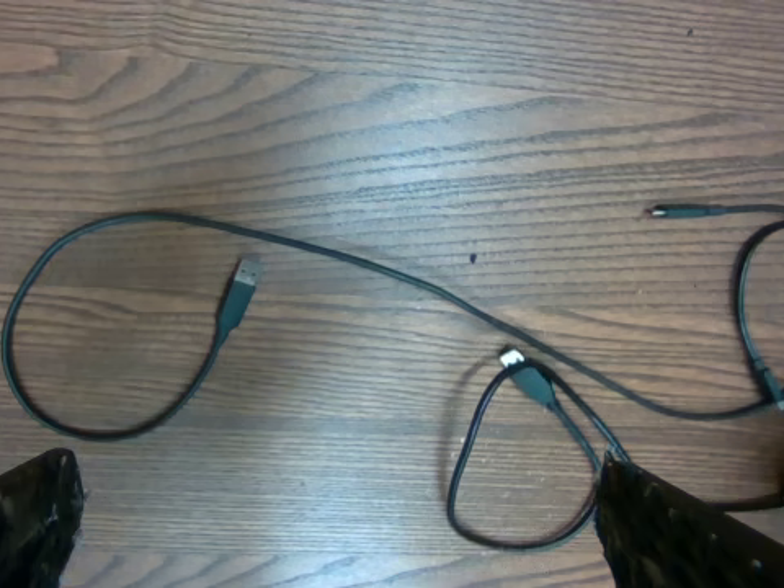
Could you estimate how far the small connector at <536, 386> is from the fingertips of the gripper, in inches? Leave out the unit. 9.9
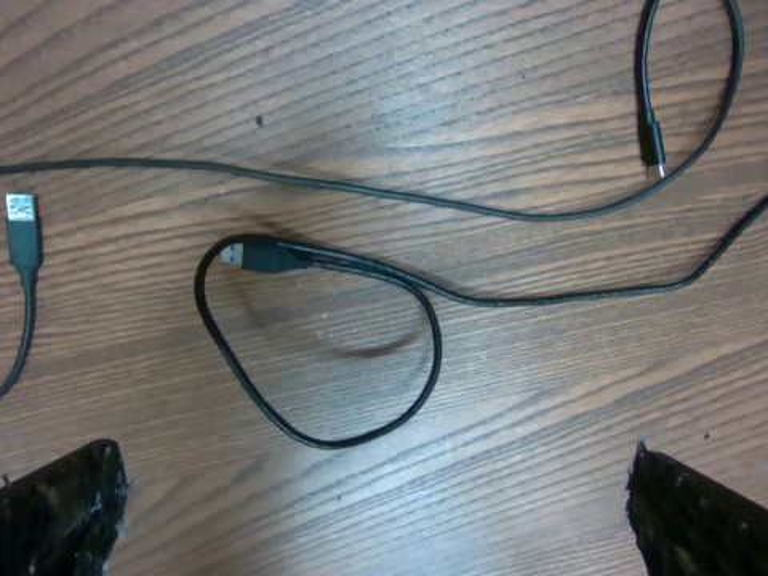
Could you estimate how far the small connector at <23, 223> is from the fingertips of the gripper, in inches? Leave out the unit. 10.3
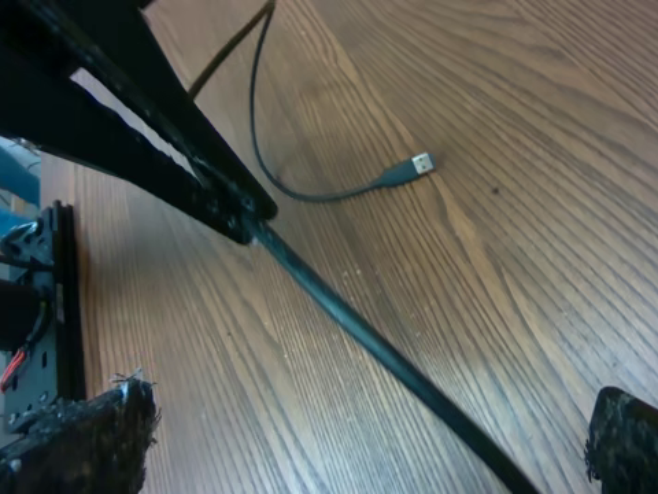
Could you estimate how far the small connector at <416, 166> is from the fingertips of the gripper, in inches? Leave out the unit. 9.8
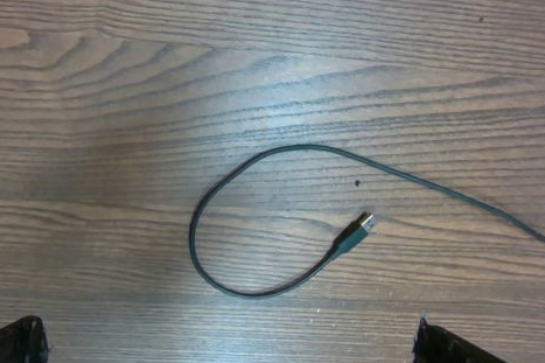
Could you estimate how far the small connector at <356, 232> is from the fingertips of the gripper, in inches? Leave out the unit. 9.4
